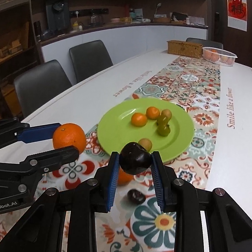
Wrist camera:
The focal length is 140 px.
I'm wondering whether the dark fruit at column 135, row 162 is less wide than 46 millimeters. Yes
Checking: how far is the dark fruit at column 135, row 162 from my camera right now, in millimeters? About 105 millimeters
